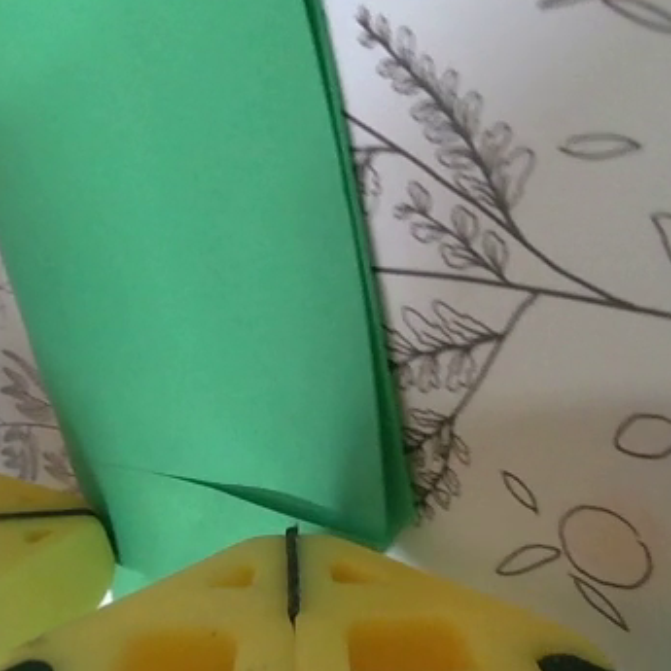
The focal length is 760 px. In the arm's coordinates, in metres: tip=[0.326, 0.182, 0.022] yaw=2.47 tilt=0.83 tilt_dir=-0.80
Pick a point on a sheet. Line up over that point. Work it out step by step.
Sheet: at (164, 205)
Going straight down, the gripper lands at: (347, 534)
Gap right in the picture ≈ -0.033 m
Gap up in the picture ≈ 0.039 m
Picture right, in the arm's axes = (cos(yaw), sin(yaw)) = (cos(2.47), sin(2.47)) = (-0.783, 0.622)
Picture up, in the arm's axes = (-sin(yaw), cos(yaw)) = (-0.622, -0.783)
Move = gap right × picture right + gap up × picture up = -0.033 × (-0.783, 0.622) + 0.039 × (-0.622, -0.783) = (0.002, -0.051) m
New position = tip + move = (0.326, 0.182) + (0.002, -0.051) = (0.328, 0.131) m
Length of the move = √(0.002² + (-0.051)²) = 0.051 m
Lined up to begin with (within 0.02 m)? 0.051 ≥ 0.02, so no
